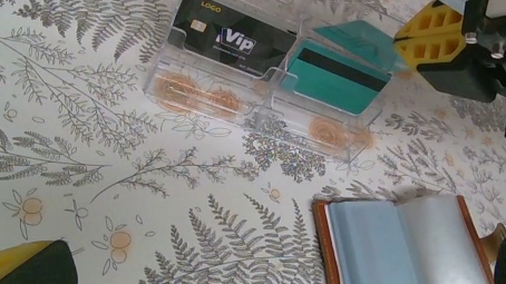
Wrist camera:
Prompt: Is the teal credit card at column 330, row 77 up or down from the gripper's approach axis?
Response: down

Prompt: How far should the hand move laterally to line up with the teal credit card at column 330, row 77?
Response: right: 45 mm

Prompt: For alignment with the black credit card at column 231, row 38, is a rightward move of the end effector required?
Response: no

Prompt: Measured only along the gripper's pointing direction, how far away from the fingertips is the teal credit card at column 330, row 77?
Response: approx. 279 mm

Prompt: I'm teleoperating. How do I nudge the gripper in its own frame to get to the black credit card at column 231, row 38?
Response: left: 39 mm, down: 36 mm and forward: 268 mm

